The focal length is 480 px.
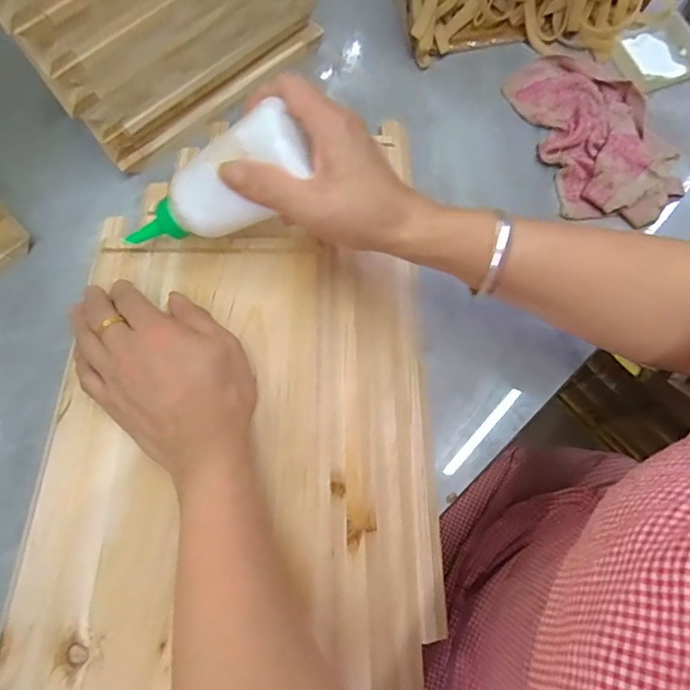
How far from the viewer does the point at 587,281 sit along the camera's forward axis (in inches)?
12.35

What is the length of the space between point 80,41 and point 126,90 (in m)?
0.054

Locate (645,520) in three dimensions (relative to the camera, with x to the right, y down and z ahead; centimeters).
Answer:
(12.6, 7.4, 20.3)

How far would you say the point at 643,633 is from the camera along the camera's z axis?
0.564 feet

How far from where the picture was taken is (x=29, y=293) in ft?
1.481

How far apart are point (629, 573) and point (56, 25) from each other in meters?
0.472

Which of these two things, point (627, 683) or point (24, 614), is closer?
point (627, 683)

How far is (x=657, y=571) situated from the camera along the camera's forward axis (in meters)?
0.176

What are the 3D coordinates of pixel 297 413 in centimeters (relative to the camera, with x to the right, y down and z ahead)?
(-3.3, 4.8, 34.1)

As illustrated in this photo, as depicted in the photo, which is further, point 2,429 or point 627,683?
point 2,429

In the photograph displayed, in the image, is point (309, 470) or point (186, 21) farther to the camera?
point (186, 21)

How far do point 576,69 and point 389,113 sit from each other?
19.3 cm

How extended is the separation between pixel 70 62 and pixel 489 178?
37.3 cm

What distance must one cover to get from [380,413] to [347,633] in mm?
150

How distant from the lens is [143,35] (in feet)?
1.272

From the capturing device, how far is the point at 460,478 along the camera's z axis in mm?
393

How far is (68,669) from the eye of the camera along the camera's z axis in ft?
0.995

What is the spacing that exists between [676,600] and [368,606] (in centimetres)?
20.4

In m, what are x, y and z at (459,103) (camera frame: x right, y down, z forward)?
(0.119, -0.250, 0.500)

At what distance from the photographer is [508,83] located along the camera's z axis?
498 mm

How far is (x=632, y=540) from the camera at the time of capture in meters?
0.199

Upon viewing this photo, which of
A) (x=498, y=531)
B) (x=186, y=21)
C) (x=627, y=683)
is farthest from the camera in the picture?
(x=498, y=531)

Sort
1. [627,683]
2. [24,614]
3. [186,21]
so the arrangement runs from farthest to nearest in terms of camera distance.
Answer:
[186,21] → [24,614] → [627,683]
